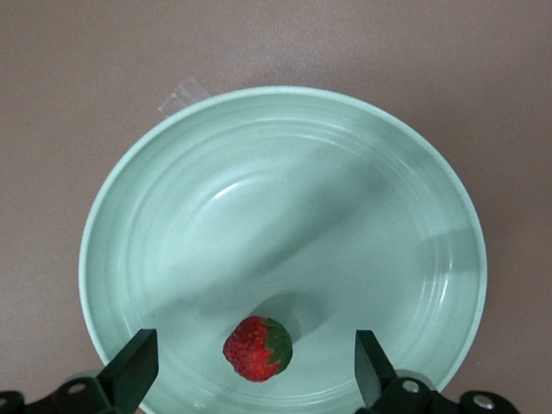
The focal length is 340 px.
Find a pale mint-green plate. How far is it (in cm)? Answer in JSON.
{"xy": [285, 172], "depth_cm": 16.9}
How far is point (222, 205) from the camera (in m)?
0.17
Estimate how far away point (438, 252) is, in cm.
17.0
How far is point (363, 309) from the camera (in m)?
0.18
